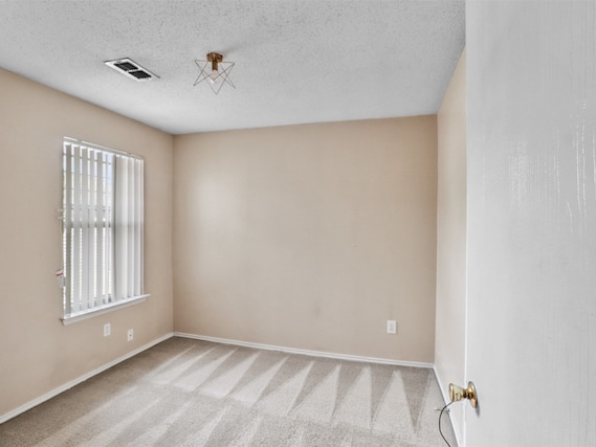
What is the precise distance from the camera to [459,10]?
1523 millimetres

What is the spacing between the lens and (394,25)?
165 centimetres

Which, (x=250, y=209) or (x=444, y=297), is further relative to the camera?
(x=250, y=209)

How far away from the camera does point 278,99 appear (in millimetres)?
2652

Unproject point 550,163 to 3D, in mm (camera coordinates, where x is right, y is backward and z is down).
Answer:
(348, -438, -82)

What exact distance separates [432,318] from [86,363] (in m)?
3.07

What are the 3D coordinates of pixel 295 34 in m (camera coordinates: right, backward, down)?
(-0.01, -1.73, -1.02)

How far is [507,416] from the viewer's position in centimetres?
59

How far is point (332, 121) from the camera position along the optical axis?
3.21 metres

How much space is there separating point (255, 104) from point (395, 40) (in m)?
1.33

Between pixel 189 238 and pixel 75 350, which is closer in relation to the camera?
pixel 75 350

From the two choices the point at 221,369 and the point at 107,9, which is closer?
the point at 107,9

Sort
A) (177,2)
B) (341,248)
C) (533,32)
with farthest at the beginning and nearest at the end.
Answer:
(341,248), (177,2), (533,32)

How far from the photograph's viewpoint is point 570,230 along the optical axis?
0.39 meters

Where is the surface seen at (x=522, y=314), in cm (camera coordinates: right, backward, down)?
(38, -54, 15)

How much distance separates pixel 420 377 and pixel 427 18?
268 cm

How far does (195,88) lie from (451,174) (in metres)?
1.99

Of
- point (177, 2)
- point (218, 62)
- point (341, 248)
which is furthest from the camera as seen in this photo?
point (341, 248)

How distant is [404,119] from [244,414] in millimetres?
2817

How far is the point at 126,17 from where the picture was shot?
1584 millimetres

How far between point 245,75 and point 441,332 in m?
2.50

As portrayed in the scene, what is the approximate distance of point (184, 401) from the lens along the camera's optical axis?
2388 millimetres

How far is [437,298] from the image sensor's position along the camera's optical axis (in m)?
2.89
